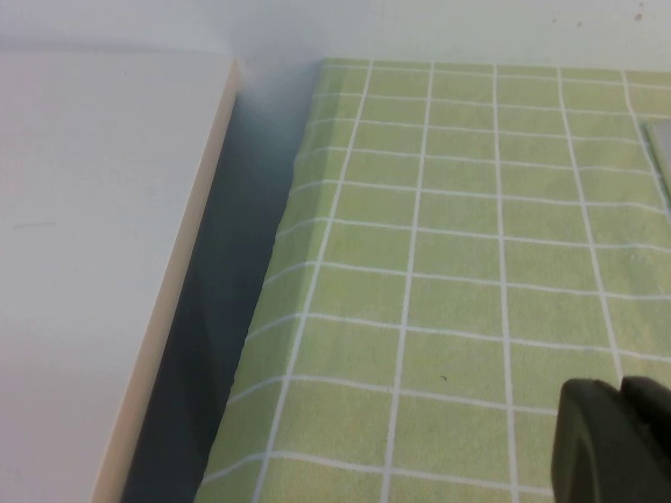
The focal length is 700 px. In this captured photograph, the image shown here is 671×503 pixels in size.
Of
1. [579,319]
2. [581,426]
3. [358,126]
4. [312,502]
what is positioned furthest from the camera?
[358,126]

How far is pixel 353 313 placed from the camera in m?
0.327

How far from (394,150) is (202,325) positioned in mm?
363

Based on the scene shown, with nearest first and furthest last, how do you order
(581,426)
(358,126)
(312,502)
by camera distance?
1. (581,426)
2. (312,502)
3. (358,126)

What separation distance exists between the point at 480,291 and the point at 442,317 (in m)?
0.027

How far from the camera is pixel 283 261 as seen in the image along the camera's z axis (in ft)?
1.193

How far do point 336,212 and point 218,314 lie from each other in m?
0.356

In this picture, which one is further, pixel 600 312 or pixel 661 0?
pixel 661 0

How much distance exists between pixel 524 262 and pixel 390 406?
0.118 metres

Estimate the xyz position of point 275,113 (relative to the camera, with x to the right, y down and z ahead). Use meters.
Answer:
(-0.048, -0.111, 0.564)

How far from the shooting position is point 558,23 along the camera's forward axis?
501 millimetres

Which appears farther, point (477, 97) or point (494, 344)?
point (477, 97)

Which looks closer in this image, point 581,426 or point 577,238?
point 581,426

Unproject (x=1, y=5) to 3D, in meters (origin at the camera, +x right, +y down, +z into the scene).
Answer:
(-0.248, -0.184, 0.529)

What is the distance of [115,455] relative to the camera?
27.9 cm

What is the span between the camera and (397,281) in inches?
13.59

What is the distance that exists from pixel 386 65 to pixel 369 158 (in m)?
0.124

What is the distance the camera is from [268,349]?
31.4cm

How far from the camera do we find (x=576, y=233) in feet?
1.237

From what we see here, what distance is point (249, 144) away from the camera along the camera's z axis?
58.4cm

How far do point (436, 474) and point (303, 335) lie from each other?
0.086 m

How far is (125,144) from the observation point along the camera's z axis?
44.6cm

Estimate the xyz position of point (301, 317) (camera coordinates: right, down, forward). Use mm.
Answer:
(-16, 31, 325)
